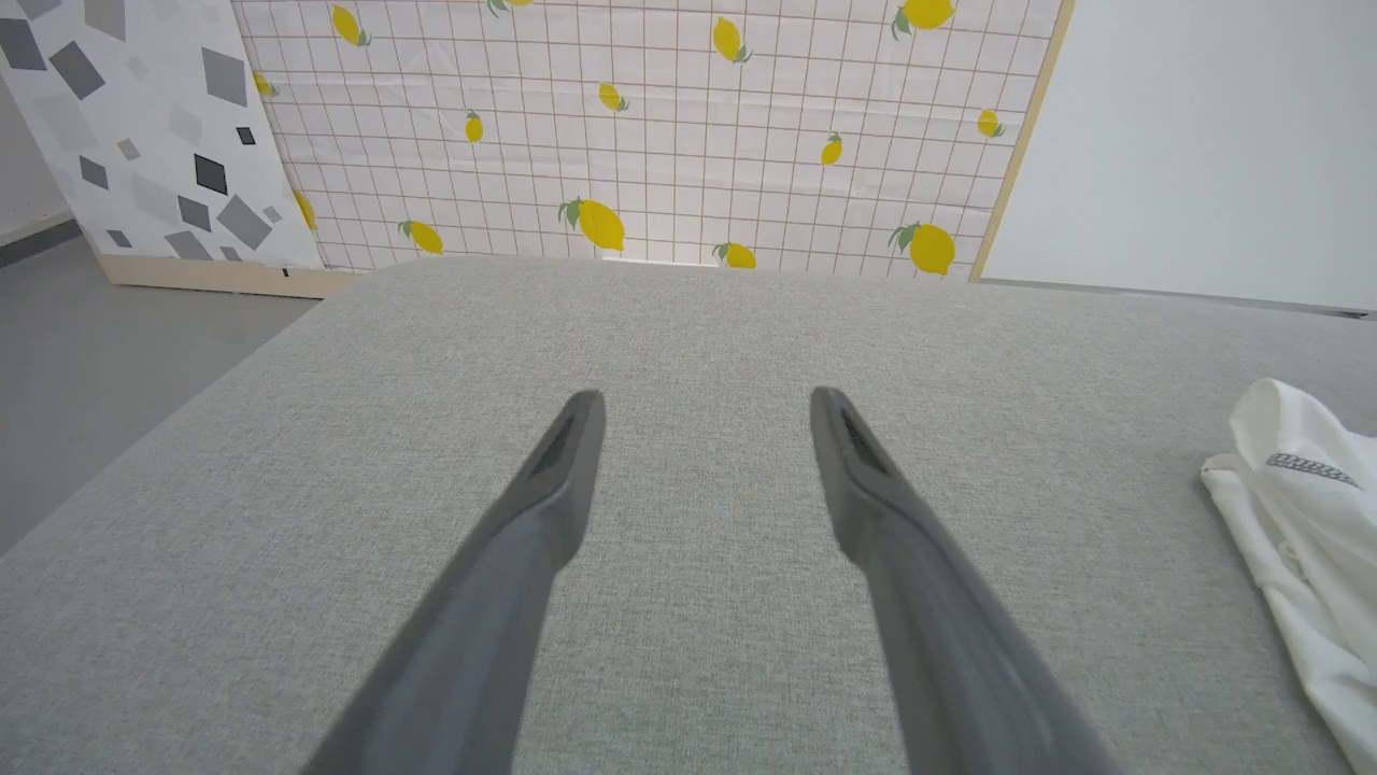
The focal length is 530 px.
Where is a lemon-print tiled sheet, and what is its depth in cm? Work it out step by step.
Location: (719, 132)
Opposite edges: (275, 139), (1018, 139)
Apparent size = 1018 - 275 = 743 px
Actual size ~ 126.1 cm
Distance = focal length * actual size / apparent size = 530 * 126.1 / 743 = 90.0 cm
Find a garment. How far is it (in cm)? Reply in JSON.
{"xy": [1264, 493], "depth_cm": 23.2}
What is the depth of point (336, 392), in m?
0.30
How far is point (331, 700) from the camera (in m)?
0.17
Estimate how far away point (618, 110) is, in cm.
84.9
